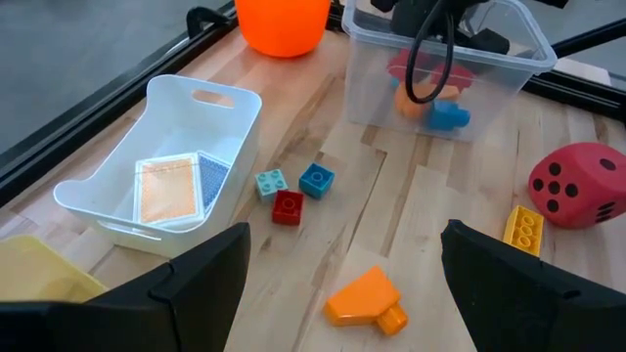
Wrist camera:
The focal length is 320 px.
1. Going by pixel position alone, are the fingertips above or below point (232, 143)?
Below.
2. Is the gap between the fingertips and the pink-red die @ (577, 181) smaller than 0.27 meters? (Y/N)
N.
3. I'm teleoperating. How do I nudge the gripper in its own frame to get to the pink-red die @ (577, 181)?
Right 0.294 meters / down 0.072 meters / forward 0.247 meters.
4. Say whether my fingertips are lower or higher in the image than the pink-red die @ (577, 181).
Lower.
